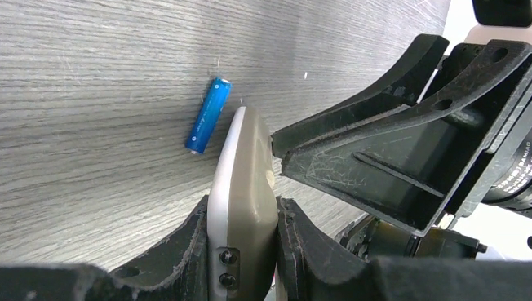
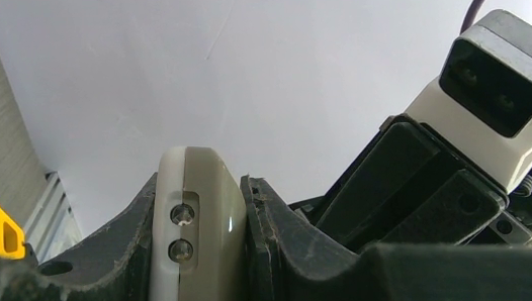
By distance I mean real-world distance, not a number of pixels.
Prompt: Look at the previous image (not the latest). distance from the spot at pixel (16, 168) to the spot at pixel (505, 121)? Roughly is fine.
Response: A string stretched from the spot at pixel (16, 168) to the spot at pixel (505, 121) would measure 8 inches.

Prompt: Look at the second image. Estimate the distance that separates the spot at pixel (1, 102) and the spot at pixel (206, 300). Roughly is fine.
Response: The straight-line distance between the spot at pixel (1, 102) and the spot at pixel (206, 300) is 24 inches.

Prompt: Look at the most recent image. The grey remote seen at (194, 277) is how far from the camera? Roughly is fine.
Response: Measured from the camera, the grey remote seen at (194, 277) is 3 inches away.

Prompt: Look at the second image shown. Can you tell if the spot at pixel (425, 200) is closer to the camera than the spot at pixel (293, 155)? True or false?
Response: true

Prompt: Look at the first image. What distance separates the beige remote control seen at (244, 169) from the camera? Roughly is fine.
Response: The z-distance from the camera to the beige remote control seen at (244, 169) is 5 inches.

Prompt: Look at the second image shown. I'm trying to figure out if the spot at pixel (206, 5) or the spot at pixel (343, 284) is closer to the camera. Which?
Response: Looking at the spot at pixel (206, 5) and the spot at pixel (343, 284), the camera sits closer to the spot at pixel (343, 284).

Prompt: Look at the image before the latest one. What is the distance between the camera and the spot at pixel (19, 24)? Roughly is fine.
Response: The spot at pixel (19, 24) sits 4 inches from the camera.

